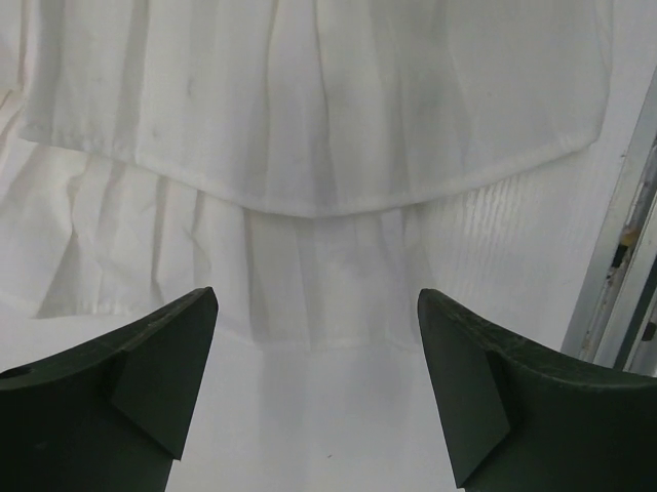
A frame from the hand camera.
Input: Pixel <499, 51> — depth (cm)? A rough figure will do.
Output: 16
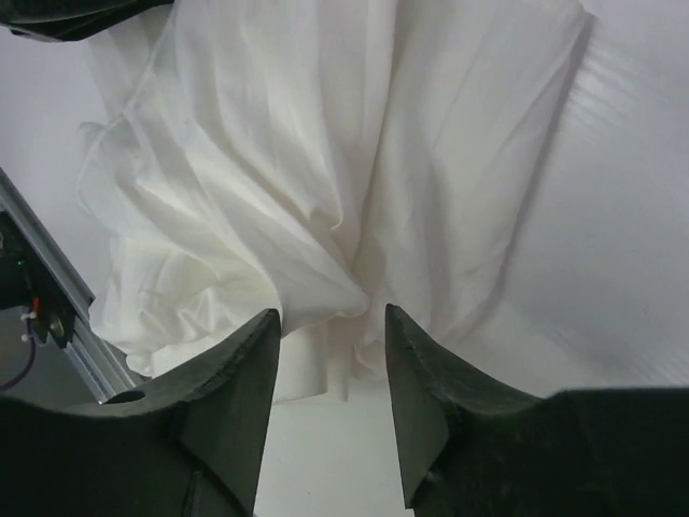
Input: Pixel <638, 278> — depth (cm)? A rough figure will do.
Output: 15
